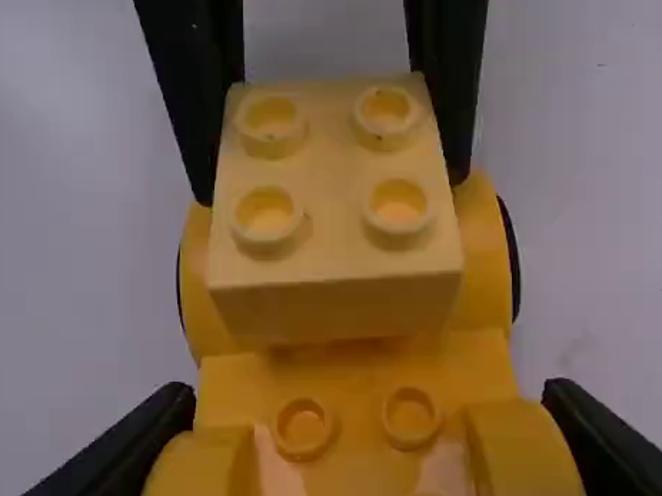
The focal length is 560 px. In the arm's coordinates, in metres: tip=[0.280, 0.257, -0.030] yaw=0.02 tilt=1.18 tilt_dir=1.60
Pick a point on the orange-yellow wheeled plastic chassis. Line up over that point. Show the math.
Orange-yellow wheeled plastic chassis: pixel (358, 365)
Spot straight below the gripper: (374, 413)
Gap right in the image ≈ -0.003 m
Gap up in the image ≈ 0.004 m
Image right, in the arm's axes = (cos(yaw), sin(yaw)) = (cos(0.02), sin(0.02)) = (1.000, 0.020)
Image up, in the arm's axes = (-sin(yaw), cos(yaw)) = (-0.020, 1.000)
Move = gap right × image right + gap up × image up = -0.003 × (1.000, 0.020) + 0.004 × (-0.020, 1.000) = (-0.003, 0.004) m
New position = tip + move = (0.280, 0.257) + (-0.003, 0.004) = (0.277, 0.261) m
Distance to move = √((-0.003)² + 0.004²) = 0.005 m
Already lined up (within 0.02 m)? 0.005 < 0.02, so yes
